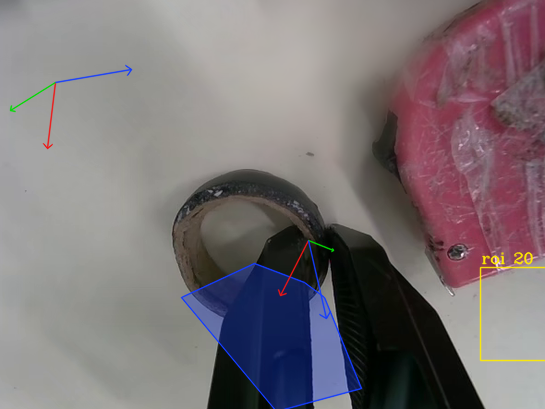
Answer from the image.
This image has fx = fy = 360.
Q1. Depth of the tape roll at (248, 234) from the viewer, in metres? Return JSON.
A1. {"estimate_m": 0.102}

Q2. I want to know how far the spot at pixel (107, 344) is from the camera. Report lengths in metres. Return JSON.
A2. {"estimate_m": 0.120}

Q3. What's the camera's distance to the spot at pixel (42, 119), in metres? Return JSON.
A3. {"estimate_m": 0.090}

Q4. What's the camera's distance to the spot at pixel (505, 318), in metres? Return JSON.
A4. {"estimate_m": 0.101}

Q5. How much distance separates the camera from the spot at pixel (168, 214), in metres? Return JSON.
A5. {"estimate_m": 0.097}

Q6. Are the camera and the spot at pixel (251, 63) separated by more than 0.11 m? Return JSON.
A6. {"estimate": false}

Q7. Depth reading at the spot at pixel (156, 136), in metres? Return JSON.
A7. {"estimate_m": 0.089}

